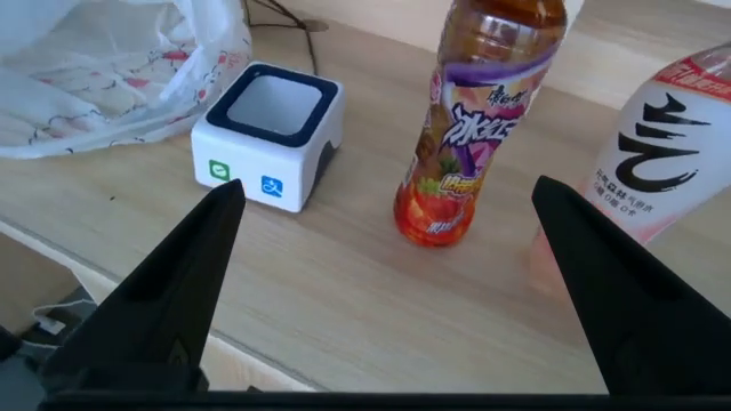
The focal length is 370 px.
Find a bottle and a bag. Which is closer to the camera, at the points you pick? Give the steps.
Bottle: pixel (660, 171), depth ≈ 20.2 cm
Bag: pixel (118, 66), depth ≈ 45.1 cm
Compare the depths: 20.2 < 45.1
Answer: bottle
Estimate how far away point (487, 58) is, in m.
0.186
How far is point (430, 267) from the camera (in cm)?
30.3
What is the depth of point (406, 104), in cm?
46.8
